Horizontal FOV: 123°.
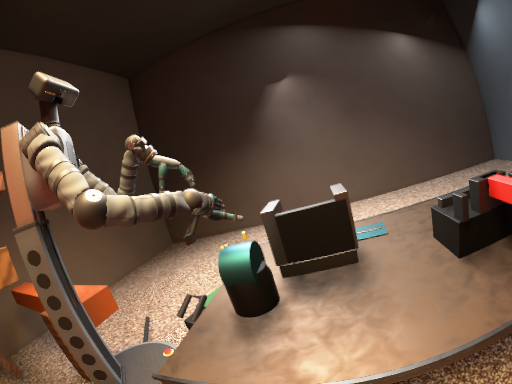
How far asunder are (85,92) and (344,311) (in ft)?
11.821

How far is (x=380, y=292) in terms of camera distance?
0.507 metres

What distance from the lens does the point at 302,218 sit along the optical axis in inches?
28.09

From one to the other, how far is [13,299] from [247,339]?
2235mm

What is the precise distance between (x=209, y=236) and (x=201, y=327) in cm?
298.2

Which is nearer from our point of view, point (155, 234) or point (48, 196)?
point (48, 196)

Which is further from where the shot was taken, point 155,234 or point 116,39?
point 155,234

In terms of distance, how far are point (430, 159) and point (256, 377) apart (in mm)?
3311

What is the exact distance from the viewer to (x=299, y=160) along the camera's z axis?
3.011 m

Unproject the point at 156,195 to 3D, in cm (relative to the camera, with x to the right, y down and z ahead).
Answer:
(-21.9, 0.8, 49.4)

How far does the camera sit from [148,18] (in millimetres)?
2142

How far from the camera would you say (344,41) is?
2574 mm

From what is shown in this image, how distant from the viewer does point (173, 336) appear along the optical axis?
1188mm

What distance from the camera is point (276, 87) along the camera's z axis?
2.905m

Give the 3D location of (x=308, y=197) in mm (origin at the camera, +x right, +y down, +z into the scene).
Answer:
(686, 72, 3067)

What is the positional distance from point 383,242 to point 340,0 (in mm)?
3406

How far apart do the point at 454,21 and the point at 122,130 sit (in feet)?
17.503

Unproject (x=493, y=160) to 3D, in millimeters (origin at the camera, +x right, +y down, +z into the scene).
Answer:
(3496, -464, 2244)

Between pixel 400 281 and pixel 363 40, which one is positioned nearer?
pixel 400 281

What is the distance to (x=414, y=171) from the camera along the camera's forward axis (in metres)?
2.666

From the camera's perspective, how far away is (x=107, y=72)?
290.1 centimetres
